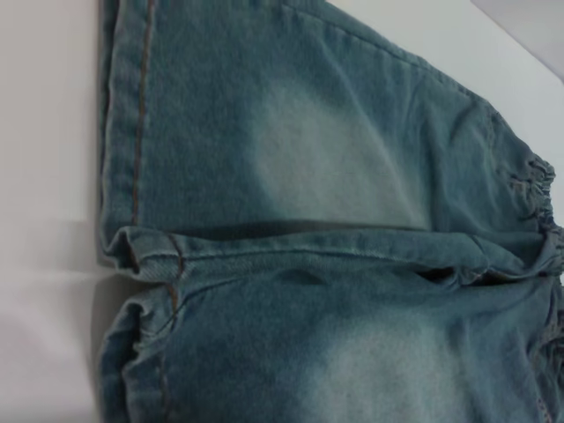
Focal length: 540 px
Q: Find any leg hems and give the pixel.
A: (124, 132)
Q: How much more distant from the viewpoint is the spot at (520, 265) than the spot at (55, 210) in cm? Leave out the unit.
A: 24.6
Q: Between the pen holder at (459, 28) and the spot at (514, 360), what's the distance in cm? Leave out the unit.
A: not in this picture
